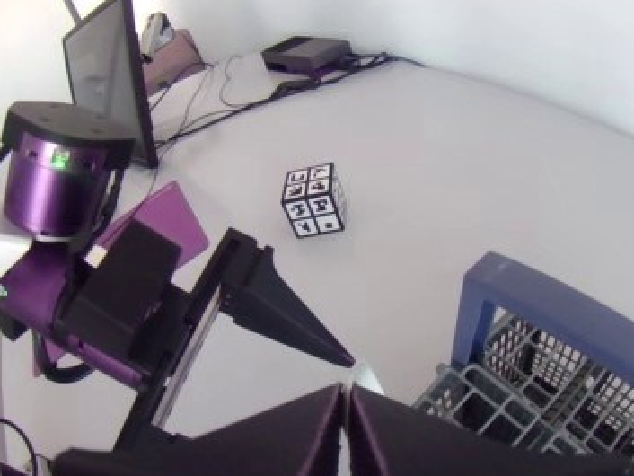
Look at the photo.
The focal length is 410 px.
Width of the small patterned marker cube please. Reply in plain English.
The physical width of the small patterned marker cube comes out to 2.7 inches.
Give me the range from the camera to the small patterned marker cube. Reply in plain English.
The distance from the camera to the small patterned marker cube is 17.7 inches.
